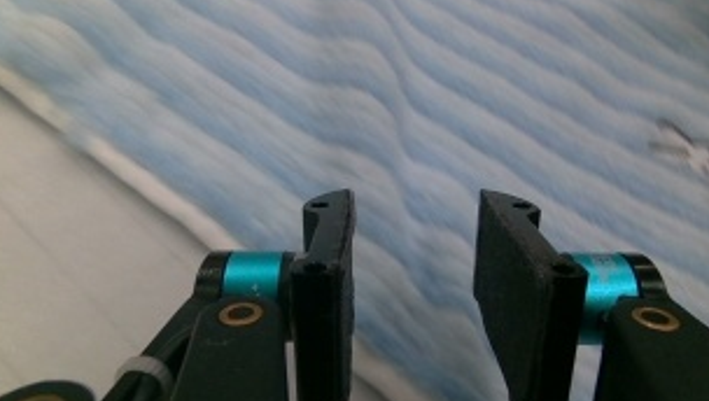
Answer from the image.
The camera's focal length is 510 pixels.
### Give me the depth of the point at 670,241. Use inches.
5.6

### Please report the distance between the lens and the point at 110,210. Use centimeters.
12.9

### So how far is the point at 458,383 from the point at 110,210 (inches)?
3.8

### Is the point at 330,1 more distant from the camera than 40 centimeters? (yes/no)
No.

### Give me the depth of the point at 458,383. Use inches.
4.6

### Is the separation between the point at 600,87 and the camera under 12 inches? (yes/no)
Yes.

